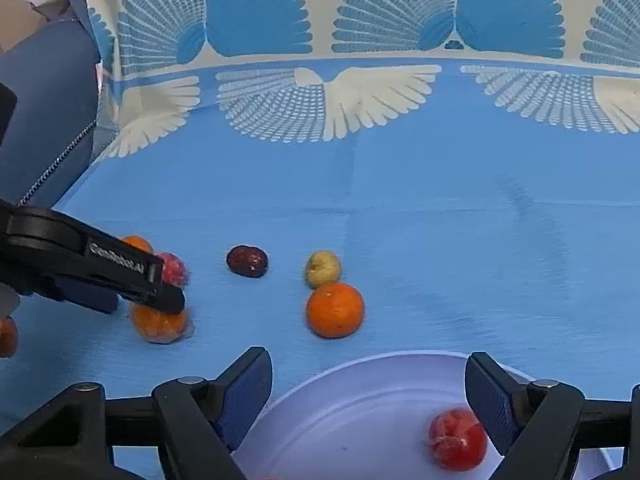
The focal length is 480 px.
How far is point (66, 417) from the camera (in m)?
0.073
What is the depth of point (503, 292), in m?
0.309
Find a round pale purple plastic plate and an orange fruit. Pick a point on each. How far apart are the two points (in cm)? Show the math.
Round pale purple plastic plate: at (349, 428), depth ≈ 24.8 cm
Orange fruit: at (335, 310), depth ≈ 29.3 cm
Gap across the image ≈ 6.1 cm
Depth gap = 29.3 − 24.8 = 4.5 cm
Total distance = √(gap across the image² + depth gap²) = √(6.1² + 4.5²) = 7.6 cm
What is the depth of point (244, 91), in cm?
55.2
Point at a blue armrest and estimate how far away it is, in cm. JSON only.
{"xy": [52, 68], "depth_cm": 45.8}
